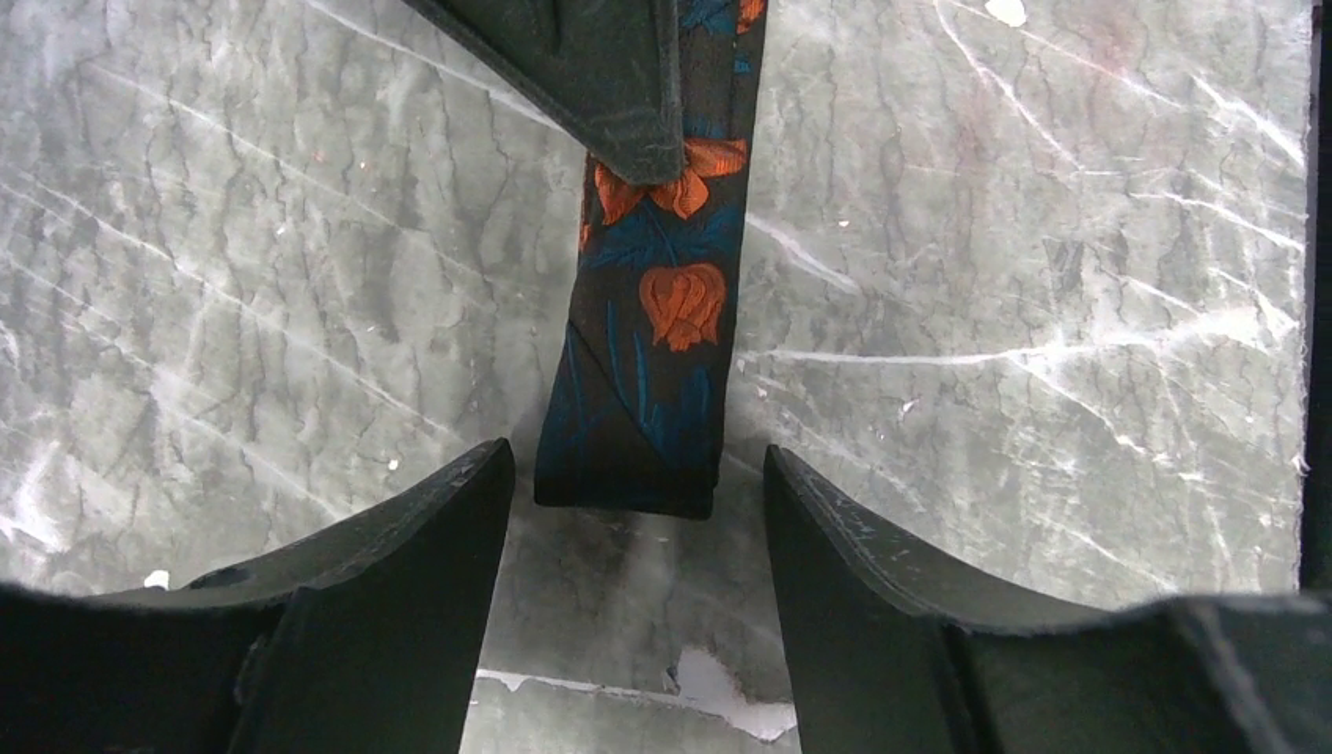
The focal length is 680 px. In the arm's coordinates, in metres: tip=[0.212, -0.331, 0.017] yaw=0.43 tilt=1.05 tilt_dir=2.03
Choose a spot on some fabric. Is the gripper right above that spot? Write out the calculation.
Fabric: at (630, 432)
Spot straight below the gripper: (636, 460)
Error right in the image ≈ -0.002 m
Error up in the image ≈ 0.006 m
Image right, in the arm's axes = (cos(yaw), sin(yaw)) = (cos(0.43), sin(0.43)) = (0.909, 0.417)
Image up, in the arm's axes = (-sin(yaw), cos(yaw)) = (-0.417, 0.909)
Move = error right × image right + error up × image up = -0.002 × (0.909, 0.417) + 0.006 × (-0.417, 0.909) = (-0.004, 0.005) m
Target = tip + move = (0.212, -0.331) + (-0.004, 0.005) = (0.208, -0.326) m
Distance to move = √((-0.004)² + 0.005²) = 0.006 m
Lined up (within 0.02 m)? 0.006 < 0.02, so yes
